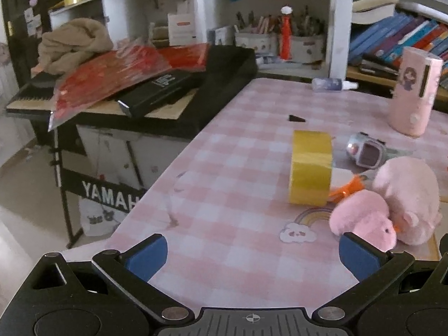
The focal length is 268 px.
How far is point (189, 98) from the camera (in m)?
0.535
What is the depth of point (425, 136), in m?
0.456
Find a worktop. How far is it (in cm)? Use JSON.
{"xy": [238, 153], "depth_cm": 40.3}
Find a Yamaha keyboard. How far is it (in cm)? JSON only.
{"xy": [110, 103], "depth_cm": 53.7}
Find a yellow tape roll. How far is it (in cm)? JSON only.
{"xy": [309, 168], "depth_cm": 26.9}
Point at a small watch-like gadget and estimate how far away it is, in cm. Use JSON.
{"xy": [366, 153], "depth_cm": 34.7}
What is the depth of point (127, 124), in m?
0.514
